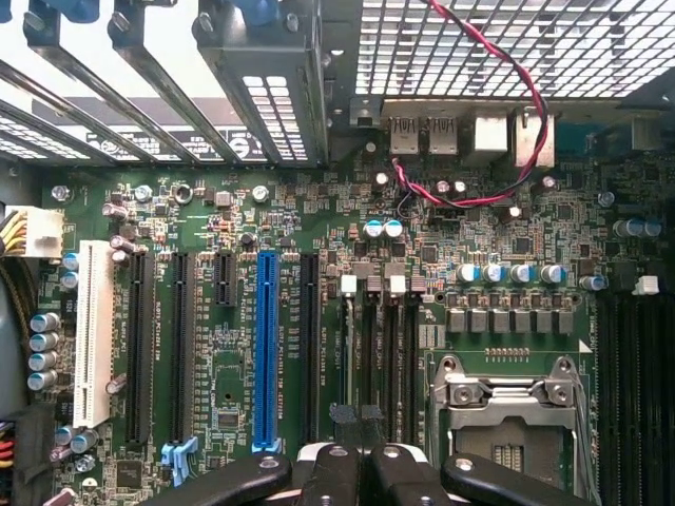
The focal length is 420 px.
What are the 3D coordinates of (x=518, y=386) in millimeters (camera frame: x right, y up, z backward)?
(87, -61, -197)

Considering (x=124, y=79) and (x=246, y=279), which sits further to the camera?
(x=246, y=279)

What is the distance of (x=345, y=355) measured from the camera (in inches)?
7.38

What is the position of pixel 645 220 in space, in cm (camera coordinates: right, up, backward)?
(15.1, 1.8, -20.0)

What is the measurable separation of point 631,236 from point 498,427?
11.5 cm

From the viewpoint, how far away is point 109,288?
7.87 inches

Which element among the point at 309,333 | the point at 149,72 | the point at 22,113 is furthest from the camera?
the point at 309,333

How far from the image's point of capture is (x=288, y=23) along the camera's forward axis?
96mm

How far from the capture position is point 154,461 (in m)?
0.201

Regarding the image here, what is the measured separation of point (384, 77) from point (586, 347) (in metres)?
0.160

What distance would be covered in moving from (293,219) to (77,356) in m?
0.118

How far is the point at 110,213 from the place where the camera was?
19.4cm

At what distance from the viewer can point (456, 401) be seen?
195 millimetres

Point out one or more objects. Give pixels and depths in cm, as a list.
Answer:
- motherboard (231, 347): 20.3 cm

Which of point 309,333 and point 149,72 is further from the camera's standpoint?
point 309,333

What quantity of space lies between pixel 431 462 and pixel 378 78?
0.172 meters

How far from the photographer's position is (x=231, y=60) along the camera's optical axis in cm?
10.3

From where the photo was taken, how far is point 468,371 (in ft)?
0.662
